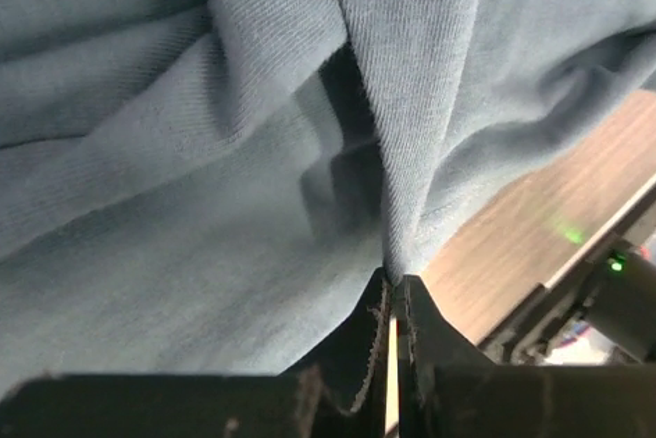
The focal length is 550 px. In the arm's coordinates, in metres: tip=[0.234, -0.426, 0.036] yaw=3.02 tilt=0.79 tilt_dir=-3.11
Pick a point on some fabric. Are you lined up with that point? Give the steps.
Fabric: pixel (250, 85)
Going straight down, the gripper lands at: (359, 245)
Gap right in the picture ≈ -0.032 m
Gap up in the picture ≈ 0.075 m
Picture right, in the arm's axes = (cos(yaw), sin(yaw)) = (cos(3.02), sin(3.02)) = (-0.993, 0.121)
Picture up, in the arm's axes = (-sin(yaw), cos(yaw)) = (-0.121, -0.993)
Move = gap right × picture right + gap up × picture up = -0.032 × (-0.993, 0.121) + 0.075 × (-0.121, -0.993) = (0.023, -0.078) m
New position = tip + move = (0.234, -0.426) + (0.023, -0.078) = (0.257, -0.504) m
Length of the move = √(0.023² + (-0.078)²) = 0.081 m
Lined up (within 0.02 m)? 0.081 ≥ 0.02, so no
